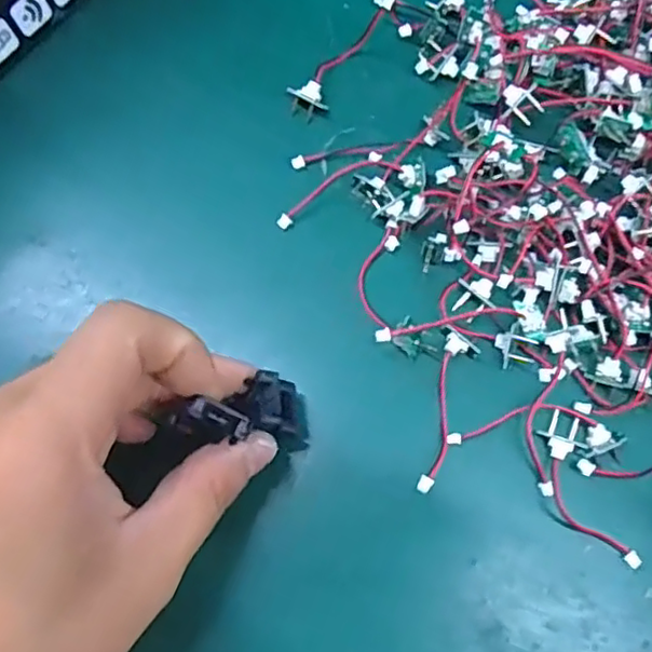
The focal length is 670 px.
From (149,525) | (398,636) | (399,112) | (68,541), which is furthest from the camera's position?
(399,112)

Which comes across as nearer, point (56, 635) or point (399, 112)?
point (56, 635)

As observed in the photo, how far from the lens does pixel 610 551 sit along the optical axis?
21.3cm

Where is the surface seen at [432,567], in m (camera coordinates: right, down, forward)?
(0.035, 0.080, 0.218)

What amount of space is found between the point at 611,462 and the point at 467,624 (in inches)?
2.83

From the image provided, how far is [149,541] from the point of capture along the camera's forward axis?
179 millimetres

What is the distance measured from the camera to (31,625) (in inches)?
6.21

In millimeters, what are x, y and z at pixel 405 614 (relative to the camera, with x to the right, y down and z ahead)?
(26, 94, 213)

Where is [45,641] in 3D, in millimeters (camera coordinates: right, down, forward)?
(-67, 76, 161)

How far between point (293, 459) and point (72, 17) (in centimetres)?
20.9

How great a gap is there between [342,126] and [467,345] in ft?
0.339

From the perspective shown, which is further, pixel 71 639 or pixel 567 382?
pixel 567 382

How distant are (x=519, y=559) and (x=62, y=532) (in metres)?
0.141

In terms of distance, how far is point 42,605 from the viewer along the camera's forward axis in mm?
157

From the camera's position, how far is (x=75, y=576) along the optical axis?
161 mm

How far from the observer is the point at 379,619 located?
8.39 inches

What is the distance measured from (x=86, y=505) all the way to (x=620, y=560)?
165mm

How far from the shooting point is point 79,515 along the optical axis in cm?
16.0

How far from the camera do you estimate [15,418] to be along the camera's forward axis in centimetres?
15.9

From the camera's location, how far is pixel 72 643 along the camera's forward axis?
16.7 centimetres

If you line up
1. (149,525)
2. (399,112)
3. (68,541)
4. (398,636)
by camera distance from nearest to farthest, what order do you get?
(68,541)
(149,525)
(398,636)
(399,112)

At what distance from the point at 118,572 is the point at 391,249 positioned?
0.470ft

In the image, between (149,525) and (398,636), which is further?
(398,636)
